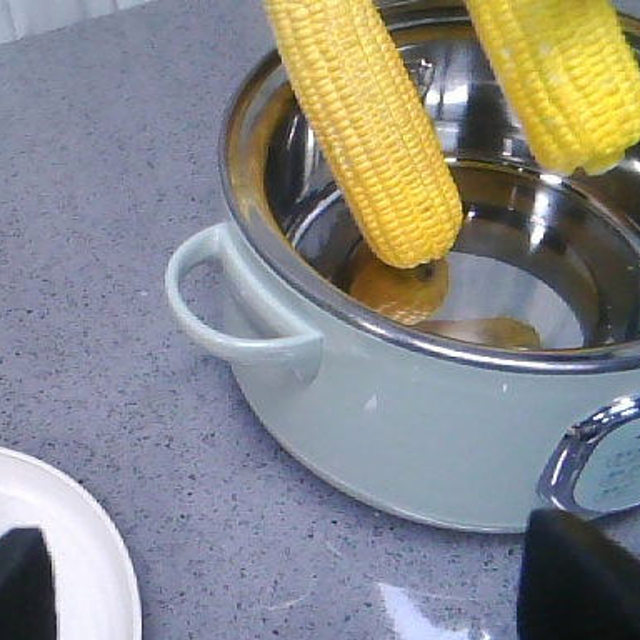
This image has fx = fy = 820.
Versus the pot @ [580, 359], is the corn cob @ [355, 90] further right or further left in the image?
Left
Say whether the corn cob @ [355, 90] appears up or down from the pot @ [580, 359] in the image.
Up
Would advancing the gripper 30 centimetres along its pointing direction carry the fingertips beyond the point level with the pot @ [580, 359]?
Yep
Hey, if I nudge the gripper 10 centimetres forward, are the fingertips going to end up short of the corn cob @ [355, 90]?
Yep
